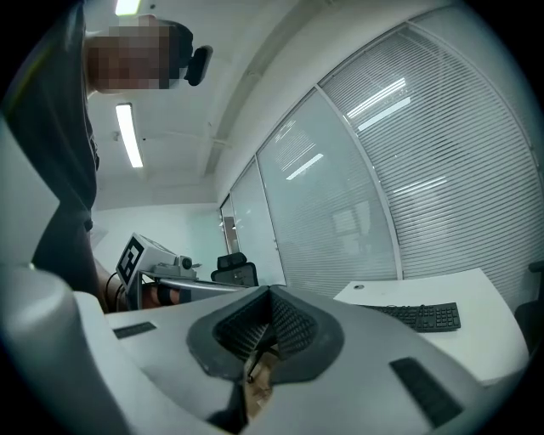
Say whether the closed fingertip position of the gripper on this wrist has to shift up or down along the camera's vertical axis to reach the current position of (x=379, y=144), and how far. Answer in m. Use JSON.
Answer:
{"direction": "up", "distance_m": 0.481}

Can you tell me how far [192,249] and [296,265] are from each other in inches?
89.89

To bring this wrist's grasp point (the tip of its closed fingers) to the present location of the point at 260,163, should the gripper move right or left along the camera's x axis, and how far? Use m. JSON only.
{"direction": "left", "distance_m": 0.142}

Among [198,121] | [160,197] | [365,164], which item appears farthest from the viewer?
[160,197]

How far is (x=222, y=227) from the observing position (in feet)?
9.048

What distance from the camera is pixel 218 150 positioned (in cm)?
242.5

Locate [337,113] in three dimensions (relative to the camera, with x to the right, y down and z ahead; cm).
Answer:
(45.2, -75.3, 69.9)

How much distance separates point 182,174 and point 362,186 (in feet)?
11.427

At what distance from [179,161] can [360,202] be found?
3334mm

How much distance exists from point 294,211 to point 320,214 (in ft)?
0.845

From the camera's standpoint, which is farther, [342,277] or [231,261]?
[231,261]

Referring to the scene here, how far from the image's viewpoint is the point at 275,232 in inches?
51.77

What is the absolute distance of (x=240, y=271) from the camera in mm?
1262

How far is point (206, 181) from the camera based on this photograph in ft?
9.420

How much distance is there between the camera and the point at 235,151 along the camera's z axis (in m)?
1.940

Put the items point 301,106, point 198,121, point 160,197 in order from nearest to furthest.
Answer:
point 301,106
point 198,121
point 160,197

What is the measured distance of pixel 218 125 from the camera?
1776mm

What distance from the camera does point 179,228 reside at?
2.375 meters

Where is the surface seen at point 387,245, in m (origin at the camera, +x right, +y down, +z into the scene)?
(0.636, 0.146, 0.571)

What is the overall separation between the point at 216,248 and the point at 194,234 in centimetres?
56.8

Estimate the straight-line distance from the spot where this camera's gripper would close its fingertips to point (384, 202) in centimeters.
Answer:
77.7

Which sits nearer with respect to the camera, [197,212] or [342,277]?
[342,277]

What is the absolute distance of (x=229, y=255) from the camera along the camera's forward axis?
1276mm

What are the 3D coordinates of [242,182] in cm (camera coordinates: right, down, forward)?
(-44.6, -55.3, 182.2)

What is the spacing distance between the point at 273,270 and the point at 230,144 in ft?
7.168

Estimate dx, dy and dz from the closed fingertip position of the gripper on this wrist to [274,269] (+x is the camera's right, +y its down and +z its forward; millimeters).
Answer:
(29, 501, 1263)

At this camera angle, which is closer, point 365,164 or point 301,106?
point 365,164
